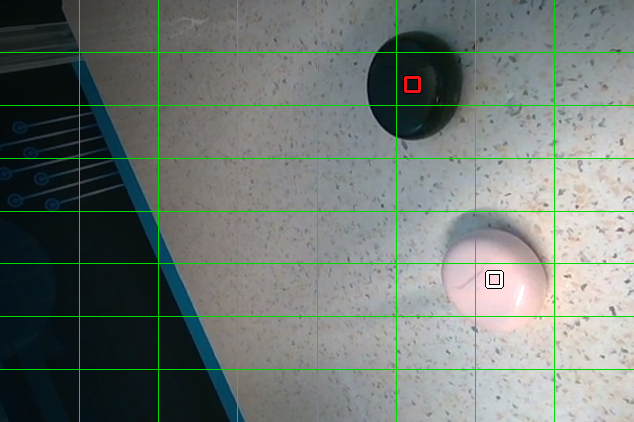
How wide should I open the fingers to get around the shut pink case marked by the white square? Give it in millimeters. roughly 47 millimetres
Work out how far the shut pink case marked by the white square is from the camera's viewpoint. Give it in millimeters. Roughly 234 millimetres.
